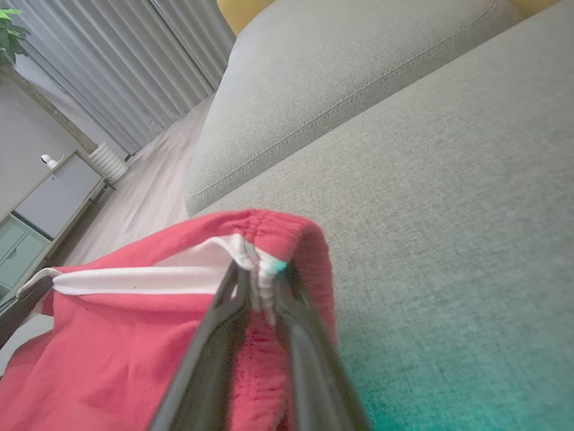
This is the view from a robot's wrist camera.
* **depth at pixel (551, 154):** 0.13 m.
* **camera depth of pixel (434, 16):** 0.41 m.
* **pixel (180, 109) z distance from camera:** 3.49 m.
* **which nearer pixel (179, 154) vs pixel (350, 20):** Pixel (350, 20).
